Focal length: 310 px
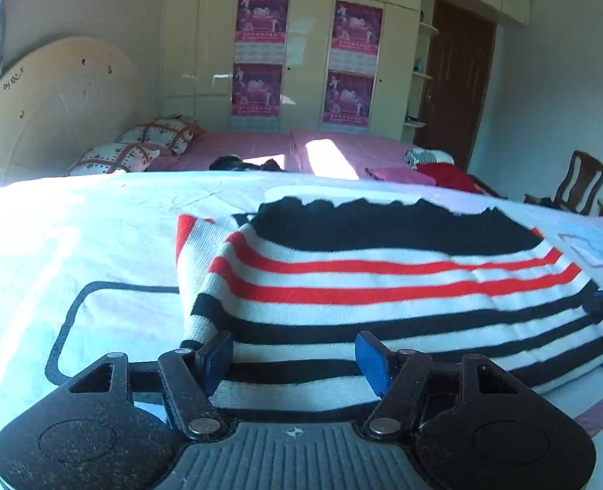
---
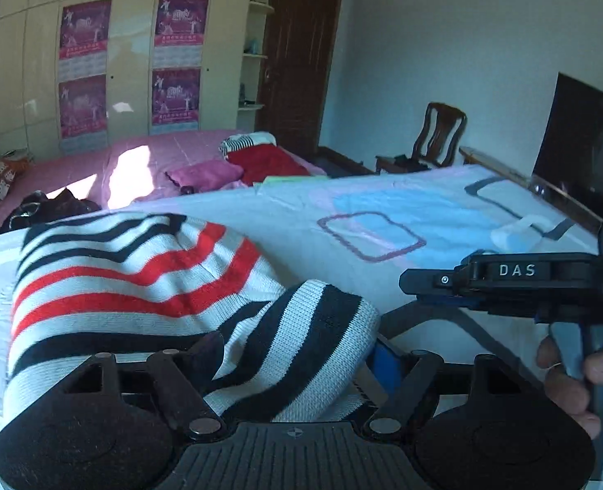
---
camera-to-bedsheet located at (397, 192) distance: 59 centimetres.
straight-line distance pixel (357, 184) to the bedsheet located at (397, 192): 8 centimetres.
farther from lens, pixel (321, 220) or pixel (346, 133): Pixel (346, 133).
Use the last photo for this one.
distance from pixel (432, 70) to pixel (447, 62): 17 centimetres.
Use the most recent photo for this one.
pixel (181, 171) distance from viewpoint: 115 centimetres.
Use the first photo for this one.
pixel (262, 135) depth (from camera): 191 centimetres.
